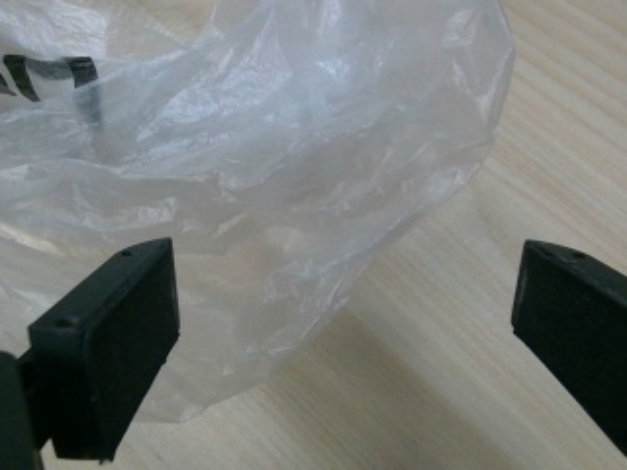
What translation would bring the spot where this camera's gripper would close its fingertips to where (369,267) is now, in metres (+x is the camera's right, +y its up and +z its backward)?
(0.012, -0.005, -0.038)

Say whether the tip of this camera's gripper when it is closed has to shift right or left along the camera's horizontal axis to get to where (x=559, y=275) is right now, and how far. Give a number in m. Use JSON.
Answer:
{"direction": "right", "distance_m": 0.039}

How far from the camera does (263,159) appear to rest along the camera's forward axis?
158 mm

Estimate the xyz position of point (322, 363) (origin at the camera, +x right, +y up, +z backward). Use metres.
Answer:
(0.003, -0.043, -0.143)

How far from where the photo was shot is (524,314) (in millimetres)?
91

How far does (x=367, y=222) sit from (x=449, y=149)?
42mm

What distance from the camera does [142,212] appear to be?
6.11 inches

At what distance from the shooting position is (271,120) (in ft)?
0.531

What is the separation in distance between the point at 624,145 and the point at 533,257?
108 mm

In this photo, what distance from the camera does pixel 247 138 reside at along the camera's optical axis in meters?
0.160

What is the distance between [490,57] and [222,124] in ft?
0.355

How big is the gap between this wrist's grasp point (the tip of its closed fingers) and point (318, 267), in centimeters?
3.9

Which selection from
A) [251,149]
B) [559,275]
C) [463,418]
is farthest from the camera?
[251,149]

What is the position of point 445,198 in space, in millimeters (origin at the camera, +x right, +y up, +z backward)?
(48, 13, -155)

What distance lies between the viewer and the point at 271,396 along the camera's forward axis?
141mm

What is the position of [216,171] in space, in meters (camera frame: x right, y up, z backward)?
(-0.036, 0.024, -0.157)

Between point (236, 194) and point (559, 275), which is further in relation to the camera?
point (236, 194)

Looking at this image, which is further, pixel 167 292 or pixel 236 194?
pixel 236 194

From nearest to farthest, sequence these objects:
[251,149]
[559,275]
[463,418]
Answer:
[559,275] < [463,418] < [251,149]

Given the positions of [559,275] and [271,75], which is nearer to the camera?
[559,275]

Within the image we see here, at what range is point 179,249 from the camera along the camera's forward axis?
0.502 feet

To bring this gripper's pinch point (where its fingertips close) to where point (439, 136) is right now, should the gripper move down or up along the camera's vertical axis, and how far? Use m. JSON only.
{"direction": "up", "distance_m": 0.044}

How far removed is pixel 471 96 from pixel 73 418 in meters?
0.161

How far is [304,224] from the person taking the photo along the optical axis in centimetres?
15.4

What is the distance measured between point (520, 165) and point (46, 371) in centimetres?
15.7

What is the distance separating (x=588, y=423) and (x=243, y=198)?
0.453ft

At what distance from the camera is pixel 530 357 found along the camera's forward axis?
0.468 ft
